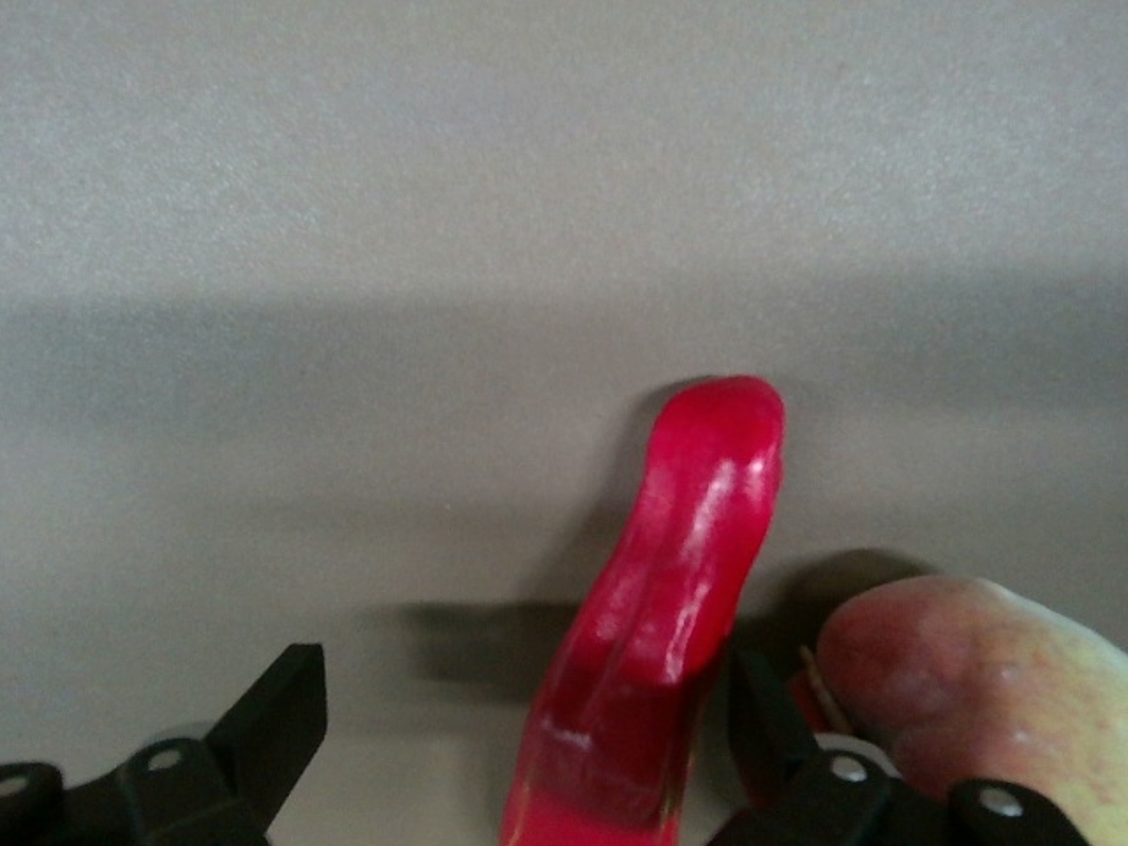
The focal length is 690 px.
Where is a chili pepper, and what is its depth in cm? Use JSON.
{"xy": [631, 670], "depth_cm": 13.3}
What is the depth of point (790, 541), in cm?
15.7
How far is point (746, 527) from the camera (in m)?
0.131
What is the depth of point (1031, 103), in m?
0.133
